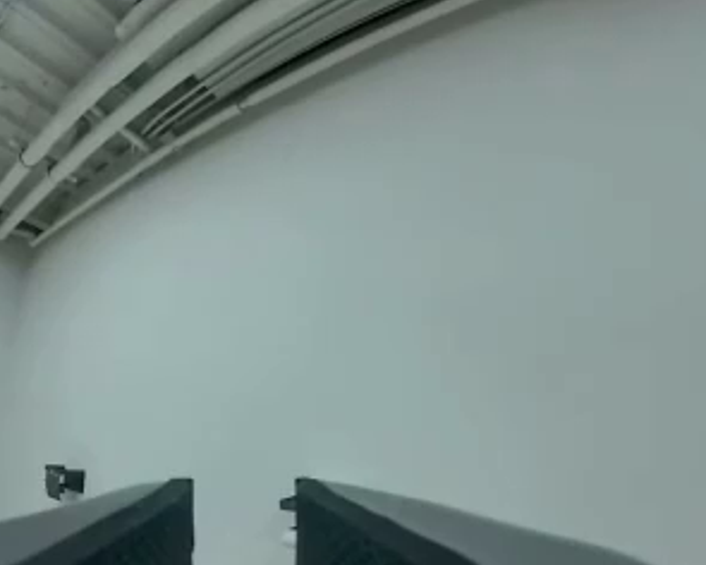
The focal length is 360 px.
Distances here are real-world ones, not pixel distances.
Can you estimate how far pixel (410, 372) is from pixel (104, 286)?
~4.5 feet
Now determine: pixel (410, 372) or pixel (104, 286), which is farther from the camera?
It would be pixel (104, 286).
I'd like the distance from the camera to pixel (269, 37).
3.9 feet, roughly.
